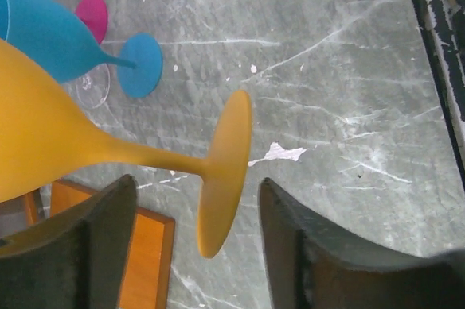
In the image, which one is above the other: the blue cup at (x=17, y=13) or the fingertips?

the blue cup at (x=17, y=13)

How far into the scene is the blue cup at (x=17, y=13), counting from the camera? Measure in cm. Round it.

25

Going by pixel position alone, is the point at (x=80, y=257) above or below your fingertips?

below

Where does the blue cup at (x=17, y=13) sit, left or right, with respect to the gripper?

left

